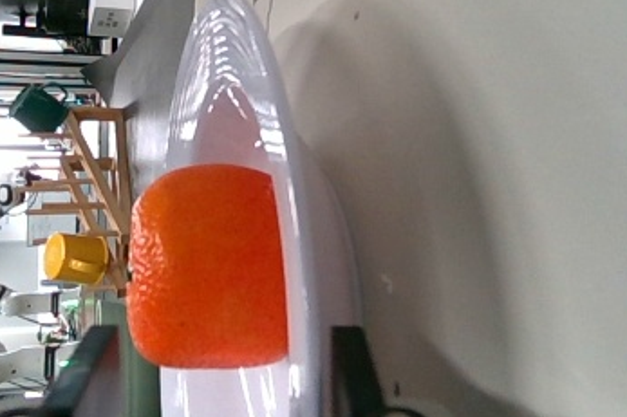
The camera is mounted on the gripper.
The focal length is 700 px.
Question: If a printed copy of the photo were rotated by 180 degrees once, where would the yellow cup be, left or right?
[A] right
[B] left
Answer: A

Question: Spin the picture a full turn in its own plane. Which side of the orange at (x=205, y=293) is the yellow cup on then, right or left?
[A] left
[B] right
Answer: A

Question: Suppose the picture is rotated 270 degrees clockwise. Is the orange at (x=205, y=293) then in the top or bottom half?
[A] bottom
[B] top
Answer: A

